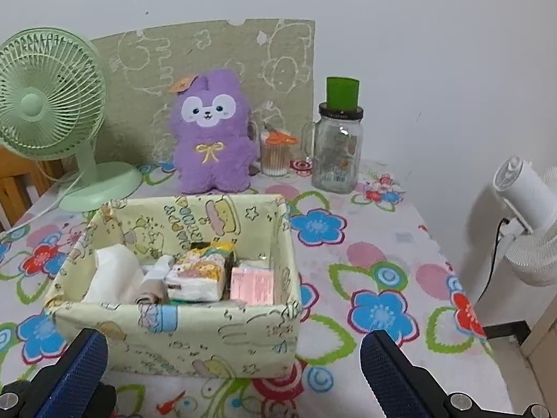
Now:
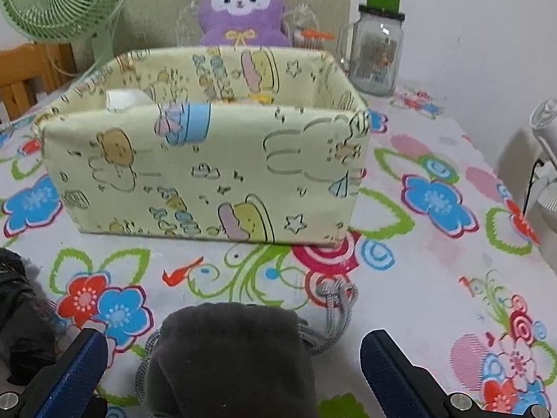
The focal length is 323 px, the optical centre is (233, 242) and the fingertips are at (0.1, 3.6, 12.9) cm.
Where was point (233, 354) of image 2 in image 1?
out of view
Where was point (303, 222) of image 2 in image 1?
[256, 368]
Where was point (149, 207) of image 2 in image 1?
[141, 360]
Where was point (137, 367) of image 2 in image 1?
out of view
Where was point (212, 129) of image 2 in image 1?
[180, 325]
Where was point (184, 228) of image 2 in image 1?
[168, 372]
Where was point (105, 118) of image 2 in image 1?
[101, 313]
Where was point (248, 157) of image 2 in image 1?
[209, 338]
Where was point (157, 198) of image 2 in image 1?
[146, 357]
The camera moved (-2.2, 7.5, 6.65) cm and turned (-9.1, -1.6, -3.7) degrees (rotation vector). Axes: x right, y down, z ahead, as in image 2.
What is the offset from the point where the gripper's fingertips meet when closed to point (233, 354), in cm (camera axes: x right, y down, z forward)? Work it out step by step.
In image 1: out of view, so can't triangulate
Estimated depth: about 12.7 cm
Right of the camera: about 0.0 cm
Down from the camera: about 4.6 cm
Offset = (right, down, depth) - fingertips = (0.0, 4.6, 12.7) - (0.1, 3.6, 12.9) = (-0.1, 1.0, -0.2) cm
Would the fingertips close on that exact spot? yes
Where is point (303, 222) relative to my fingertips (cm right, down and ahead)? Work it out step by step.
In image 1: (256, 368)
Lens distortion: too large to triangulate
Estimated depth: about 19.4 cm
Right of the camera = (x - centre x) * depth / focal length = (303 - 233) * 19.4 / 323 = 4.2 cm
Down from the camera = (y - centre y) * depth / focal length = (222 - 242) * 19.4 / 323 = -1.2 cm
Offset = (right, down, depth) - fingertips = (4.2, -1.2, 19.4) - (0.1, 3.6, 12.9) = (4.1, -4.8, 6.5) cm
Would the fingertips close on that exact spot? no
